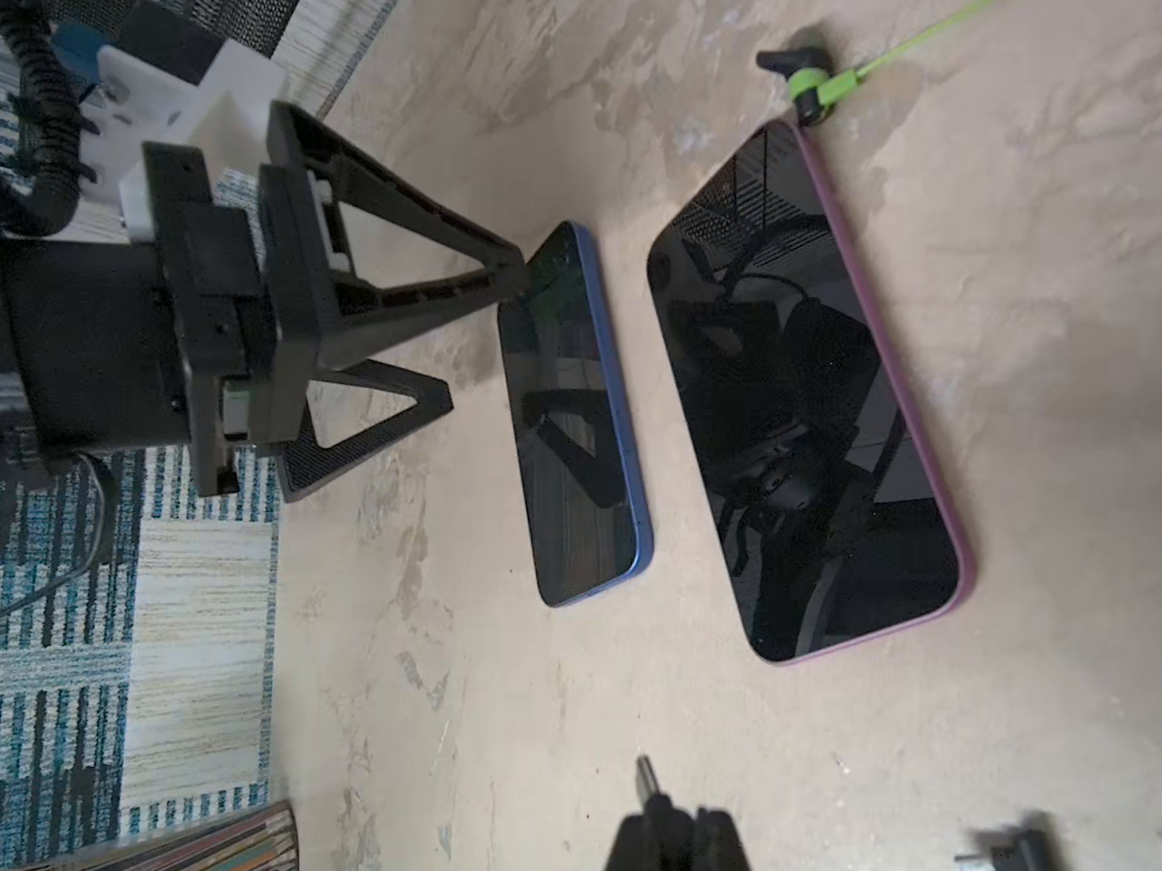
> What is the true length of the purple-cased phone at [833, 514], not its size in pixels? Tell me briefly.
I make the purple-cased phone at [833, 514] about 149 mm.
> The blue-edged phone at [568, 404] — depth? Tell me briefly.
Somewhere near 279 mm.
